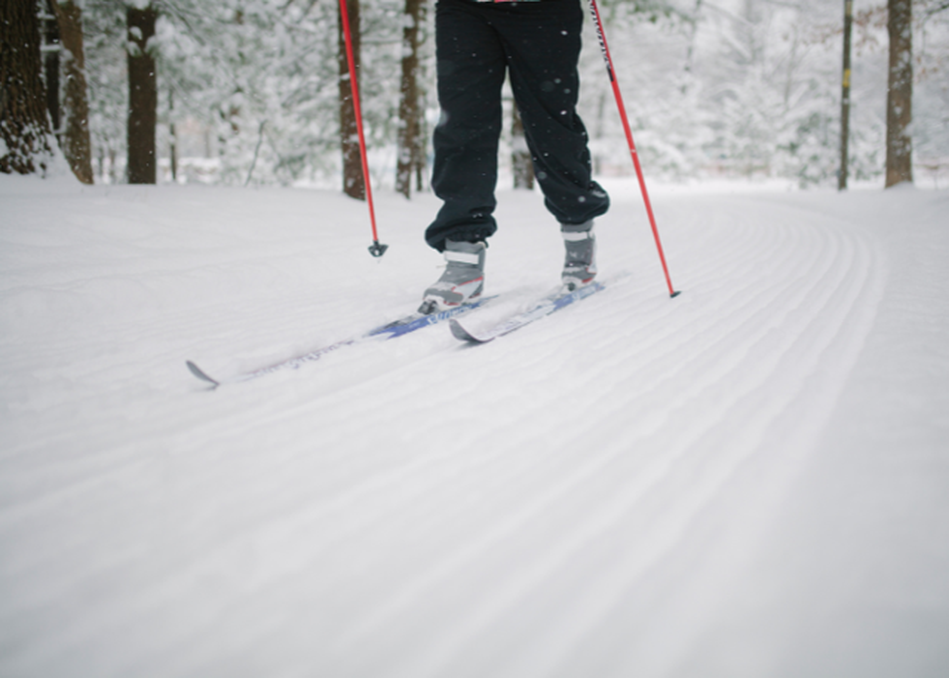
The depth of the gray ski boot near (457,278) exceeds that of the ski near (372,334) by 34 centimeters.
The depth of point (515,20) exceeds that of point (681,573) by 116 centimeters.
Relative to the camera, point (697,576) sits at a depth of 85 centimeters.
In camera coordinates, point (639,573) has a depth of 86 centimeters.
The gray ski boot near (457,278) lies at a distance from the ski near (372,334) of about 45 centimeters.
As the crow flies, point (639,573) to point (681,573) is 6 centimeters.
